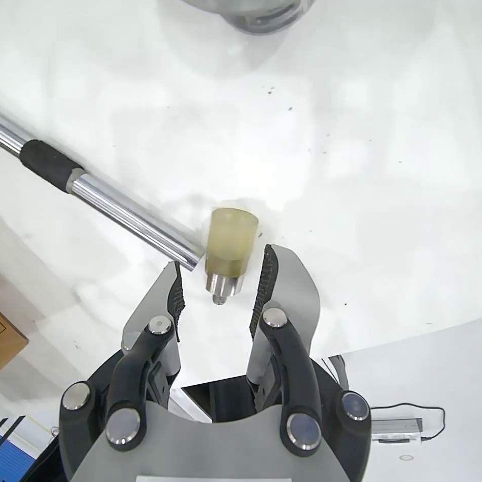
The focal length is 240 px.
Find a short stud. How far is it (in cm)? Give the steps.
Pixel: (228, 249)
Edge pixels: (205, 253), (249, 259)
Apparent span = sqrt((249 - 205)^2 + (259 - 253)^2) = 44 px
Real span ≈ 2.4 cm
Depth = focal length * real span / apparent span = 240 * 2.4 / 44 = 13.1 cm
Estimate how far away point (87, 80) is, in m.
0.12
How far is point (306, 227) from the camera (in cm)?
13.4
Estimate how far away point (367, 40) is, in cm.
8.7
